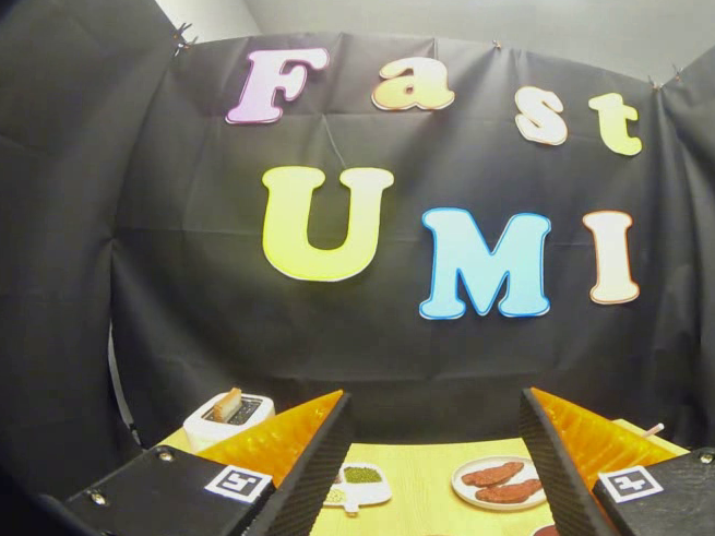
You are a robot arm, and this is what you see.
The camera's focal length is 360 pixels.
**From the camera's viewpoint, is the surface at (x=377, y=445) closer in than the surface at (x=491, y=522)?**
no

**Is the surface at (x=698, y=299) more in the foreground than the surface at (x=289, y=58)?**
yes

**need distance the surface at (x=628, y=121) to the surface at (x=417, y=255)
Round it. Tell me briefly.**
I get 36 inches.

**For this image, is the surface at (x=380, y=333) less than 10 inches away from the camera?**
no

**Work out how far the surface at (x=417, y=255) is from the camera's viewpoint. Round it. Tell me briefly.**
Estimated at 33 inches.

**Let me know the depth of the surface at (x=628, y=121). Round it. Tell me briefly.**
That's 33 inches.

